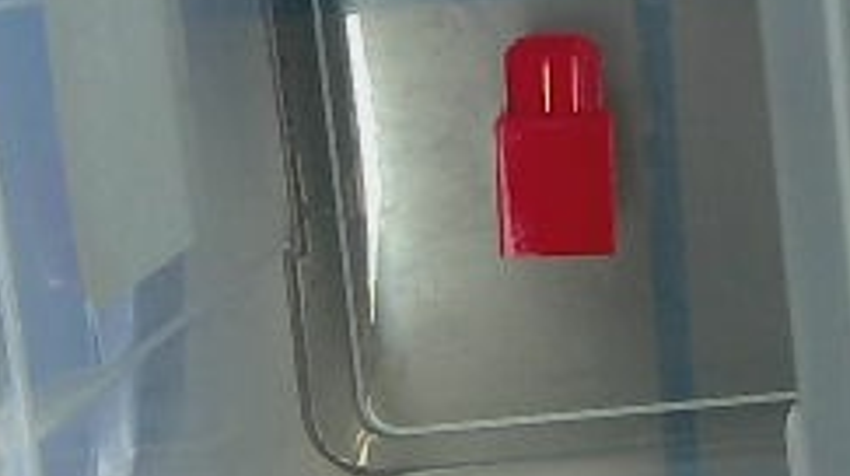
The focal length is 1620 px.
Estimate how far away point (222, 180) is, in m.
0.410
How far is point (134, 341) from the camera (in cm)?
35.0
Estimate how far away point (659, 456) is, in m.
0.469
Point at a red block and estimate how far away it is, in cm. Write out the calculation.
Position in the image: (550, 138)
Edges: (556, 36), (556, 253)
Size in pixels = 253 - 36 = 217 px
Physical size ≈ 5.7 cm
Depth = focal length · physical size / size in pixels = 1620 · 5.7 / 217 = 42.6 cm
